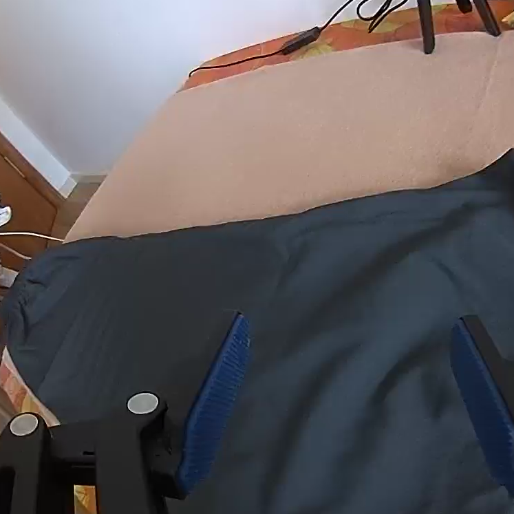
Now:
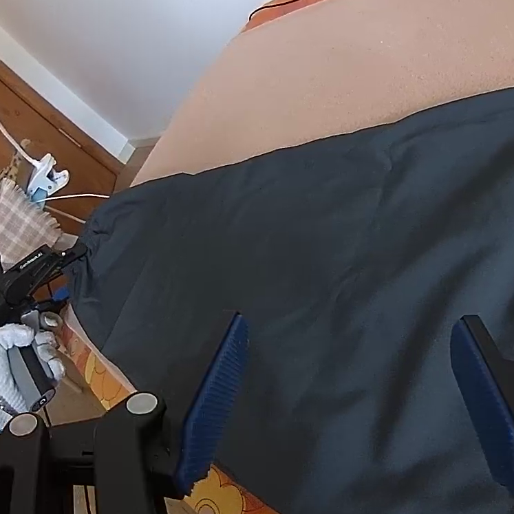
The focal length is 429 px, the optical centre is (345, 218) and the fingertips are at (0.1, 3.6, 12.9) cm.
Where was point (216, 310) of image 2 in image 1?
[137, 370]
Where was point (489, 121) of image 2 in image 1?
[376, 222]
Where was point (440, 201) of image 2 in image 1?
[325, 295]
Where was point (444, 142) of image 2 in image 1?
[334, 239]
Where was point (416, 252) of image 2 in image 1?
[301, 339]
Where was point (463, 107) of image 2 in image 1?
[356, 206]
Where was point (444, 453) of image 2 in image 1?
[317, 508]
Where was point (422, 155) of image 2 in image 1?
[315, 249]
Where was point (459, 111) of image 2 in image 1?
[352, 210]
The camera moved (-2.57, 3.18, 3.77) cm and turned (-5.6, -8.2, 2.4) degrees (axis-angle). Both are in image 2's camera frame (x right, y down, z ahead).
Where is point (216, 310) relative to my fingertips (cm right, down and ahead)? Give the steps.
Same point in image 1: (137, 370)
Lens distortion: too large to triangulate
Estimated depth ≈ 30.0 cm
Right of the camera ≈ -9.5 cm
Down from the camera ≈ 6.8 cm
Offset = (right, down, depth) − fingertips = (-9.5, 6.8, 30.0) − (0.1, 3.6, 12.9) = (-9.6, 3.2, 17.1) cm
Is that point where the fingertips would close? no
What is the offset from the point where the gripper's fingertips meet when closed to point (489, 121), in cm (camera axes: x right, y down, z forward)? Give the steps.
Same point in image 1: (376, 222)
Lens distortion: too large to triangulate
Estimated depth ≈ 24.3 cm
Right of the camera ≈ 8.7 cm
Down from the camera ≈ -5.9 cm
Offset = (right, down, depth) − fingertips = (8.7, -5.9, 24.3) − (0.1, 3.6, 12.9) = (8.6, -9.5, 11.4) cm
Is that point where the fingertips would close? no
